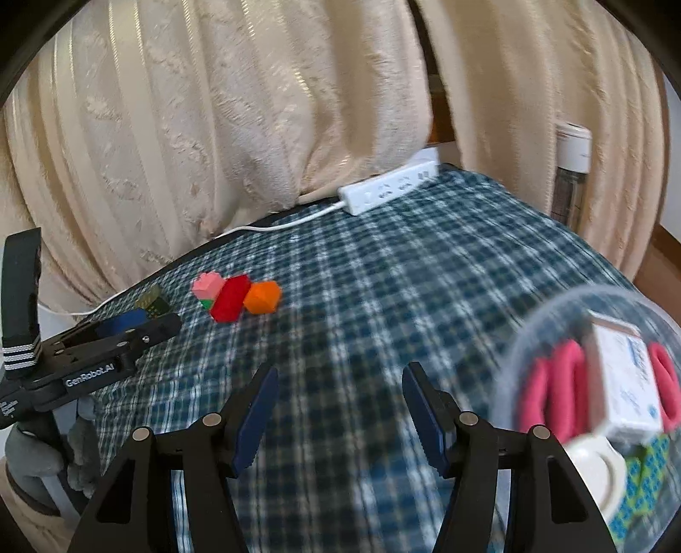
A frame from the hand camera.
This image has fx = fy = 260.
> In a left-right flipped copy of this picture, which side would the white power strip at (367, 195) be on relative to the orange brick at (261, 300), left or right?
Left.
> Printed on a clear overhead transparency and flipped over, which side of the white power strip would the orange brick at (261, 300) show up on, left or right?
Right.
> Suppose the image is rotated 180 degrees. Which of the white power strip or the orange brick at (261, 300) would end up nearer the top edge?
The orange brick.
